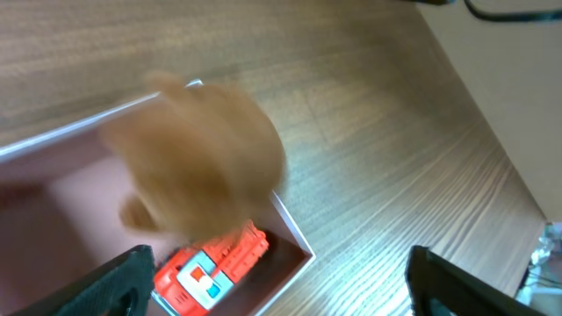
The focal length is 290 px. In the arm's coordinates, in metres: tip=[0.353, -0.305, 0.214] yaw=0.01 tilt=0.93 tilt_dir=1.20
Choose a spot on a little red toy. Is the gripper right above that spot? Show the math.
Little red toy: at (202, 272)
Where the gripper would land: (193, 266)
Offset right in the image ≈ 0.008 m
Offset up in the image ≈ -0.004 m
Image right, in the arm's axes = (cos(yaw), sin(yaw)) = (cos(0.01), sin(0.01)) = (1.000, 0.010)
Image up, in the arm's axes = (-sin(yaw), cos(yaw)) = (-0.010, 1.000)
Move = offset right × image right + offset up × image up = 0.008 × (1.000, 0.010) + (-0.004) × (-0.010, 1.000) = (0.008, -0.004) m
Goal = tip + move = (0.353, -0.305) + (0.008, -0.004) = (0.361, -0.309) m
Length of the move = √(0.008² + (-0.004)²) = 0.009 m
Lined up (within 0.02 m)? 0.009 < 0.02, so yes
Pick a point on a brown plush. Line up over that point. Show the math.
Brown plush: at (215, 179)
Where the gripper would land: (193, 266)
Offset right in the image ≈ -0.006 m (measured in the arm's xy plane; from this camera angle, the point appears right of the landing spot)
Offset up in the image ≈ 0.049 m
Image right, in the arm's axes = (cos(yaw), sin(yaw)) = (cos(0.01), sin(0.01)) = (1.000, 0.010)
Image up, in the arm's axes = (-sin(yaw), cos(yaw)) = (-0.010, 1.000)
Move = offset right × image right + offset up × image up = -0.006 × (1.000, 0.010) + 0.049 × (-0.010, 1.000) = (-0.006, 0.049) m
Goal = tip + move = (0.353, -0.305) + (-0.006, 0.049) = (0.347, -0.256) m
Length of the move = √((-0.006)² + 0.049²) = 0.049 m
Lined up to begin with (within 0.02 m)? 0.049 ≥ 0.02, so no
